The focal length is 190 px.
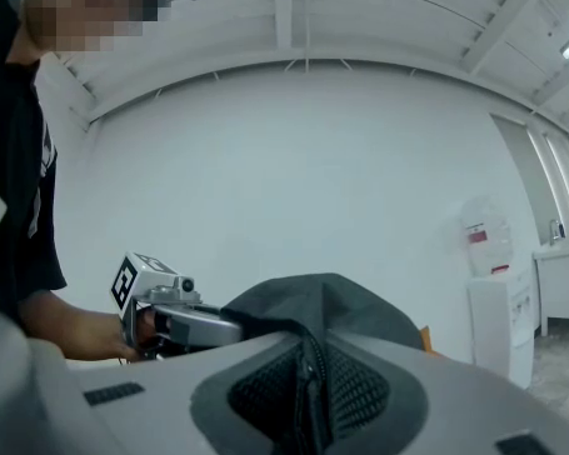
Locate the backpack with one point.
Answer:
[319, 333]

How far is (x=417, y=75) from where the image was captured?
127.7 centimetres

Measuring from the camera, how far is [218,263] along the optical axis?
1.010m

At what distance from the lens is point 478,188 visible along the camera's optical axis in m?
0.971

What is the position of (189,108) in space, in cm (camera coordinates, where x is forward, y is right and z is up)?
(131.3, -77.0, 93.6)

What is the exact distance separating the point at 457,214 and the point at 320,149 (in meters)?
1.014

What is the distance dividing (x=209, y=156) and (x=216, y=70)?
31.99 inches

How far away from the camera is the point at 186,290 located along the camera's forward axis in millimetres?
238

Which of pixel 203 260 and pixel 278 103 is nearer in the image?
pixel 203 260

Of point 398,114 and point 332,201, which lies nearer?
point 332,201

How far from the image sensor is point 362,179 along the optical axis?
41.42 inches

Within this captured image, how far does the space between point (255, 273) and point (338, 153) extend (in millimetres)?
866

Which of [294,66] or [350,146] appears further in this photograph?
[294,66]

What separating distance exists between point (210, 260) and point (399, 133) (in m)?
1.492

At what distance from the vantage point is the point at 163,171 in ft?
3.899

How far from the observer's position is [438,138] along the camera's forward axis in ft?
3.581

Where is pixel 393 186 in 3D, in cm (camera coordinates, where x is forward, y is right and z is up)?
(102.4, 65.9, 25.8)

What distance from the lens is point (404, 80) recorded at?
4.131ft
